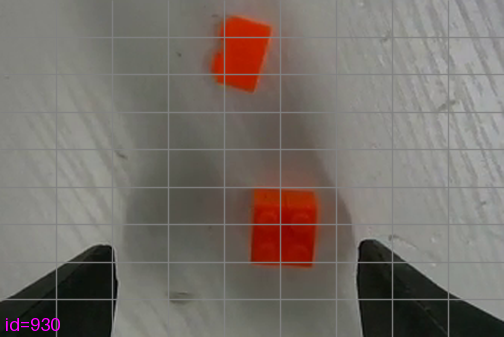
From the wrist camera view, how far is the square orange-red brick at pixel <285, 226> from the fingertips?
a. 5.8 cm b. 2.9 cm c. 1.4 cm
c
